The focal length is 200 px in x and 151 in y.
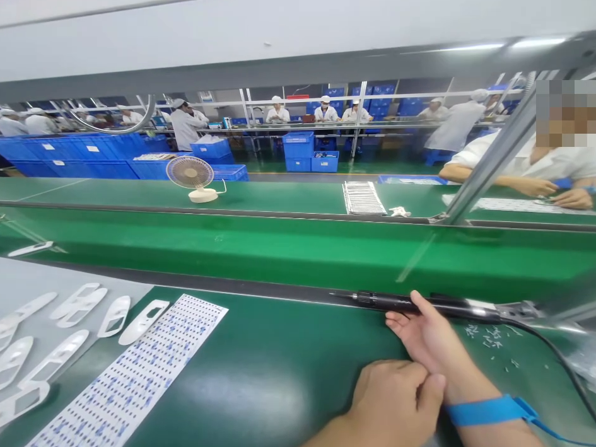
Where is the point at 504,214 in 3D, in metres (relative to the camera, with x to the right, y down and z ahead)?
(0.717, -0.044, 0.669)

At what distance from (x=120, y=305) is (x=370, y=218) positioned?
68.6 cm

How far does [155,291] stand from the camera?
435 millimetres

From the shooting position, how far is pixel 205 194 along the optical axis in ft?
2.709

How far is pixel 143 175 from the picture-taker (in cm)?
236.3

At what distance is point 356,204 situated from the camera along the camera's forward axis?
2.279 feet

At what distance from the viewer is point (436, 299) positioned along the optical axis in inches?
13.44

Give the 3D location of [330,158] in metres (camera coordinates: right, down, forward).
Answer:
(0.581, -1.526, 3.389)

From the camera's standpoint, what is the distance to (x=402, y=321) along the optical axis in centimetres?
33.3

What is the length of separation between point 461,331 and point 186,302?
0.513 m

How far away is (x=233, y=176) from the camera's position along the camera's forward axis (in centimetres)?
208.5

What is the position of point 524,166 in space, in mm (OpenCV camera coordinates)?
(977, -330, 826)

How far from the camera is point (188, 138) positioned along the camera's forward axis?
3633 mm

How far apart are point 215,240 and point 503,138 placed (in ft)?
2.511

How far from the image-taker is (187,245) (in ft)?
1.876

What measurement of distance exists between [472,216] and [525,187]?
299mm

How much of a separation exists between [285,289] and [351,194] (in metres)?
0.545
